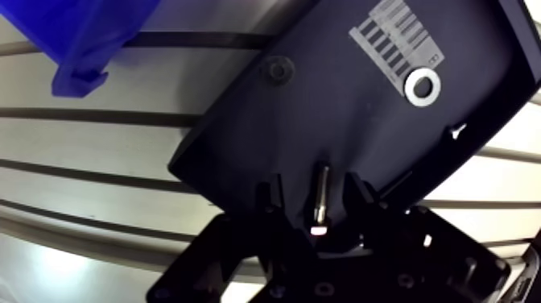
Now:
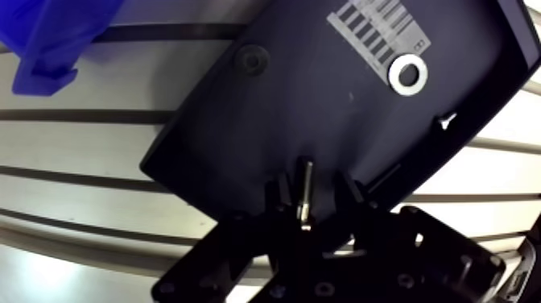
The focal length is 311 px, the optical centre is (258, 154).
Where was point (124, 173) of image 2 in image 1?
[150, 173]
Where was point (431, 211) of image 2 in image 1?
[440, 213]
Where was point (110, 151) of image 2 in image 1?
[136, 151]
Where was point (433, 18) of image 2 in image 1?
[447, 33]
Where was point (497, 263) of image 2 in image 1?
[502, 267]
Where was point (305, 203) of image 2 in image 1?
[322, 205]
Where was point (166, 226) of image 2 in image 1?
[186, 225]
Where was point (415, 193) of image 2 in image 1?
[425, 198]
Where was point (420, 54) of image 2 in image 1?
[434, 67]
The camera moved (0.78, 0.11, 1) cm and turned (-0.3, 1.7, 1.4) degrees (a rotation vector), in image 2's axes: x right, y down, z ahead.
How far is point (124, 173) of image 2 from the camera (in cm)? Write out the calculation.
In image 1: (150, 173)
Lens distortion: too large to triangulate
Depth by eye ≈ 19.1 cm
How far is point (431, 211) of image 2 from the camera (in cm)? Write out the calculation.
In image 1: (440, 213)
Lens distortion: too large to triangulate
Depth by eye ≈ 20.8 cm
